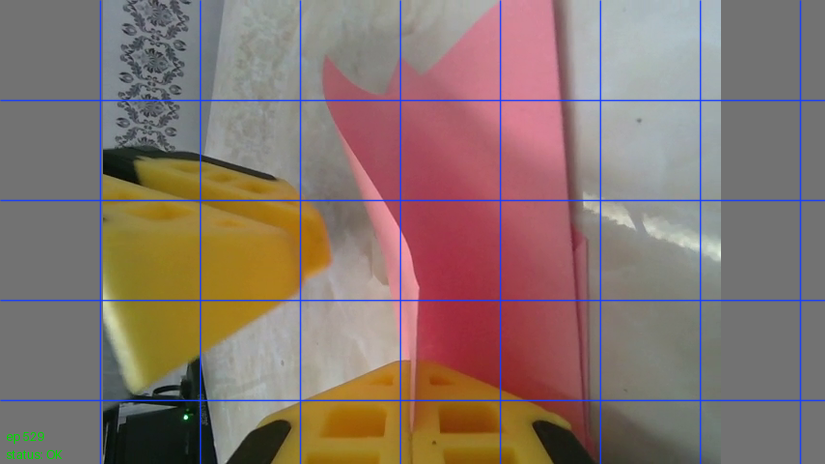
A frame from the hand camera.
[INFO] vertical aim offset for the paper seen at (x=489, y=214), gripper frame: 4 cm up
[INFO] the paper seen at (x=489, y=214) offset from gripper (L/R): 2 cm to the right
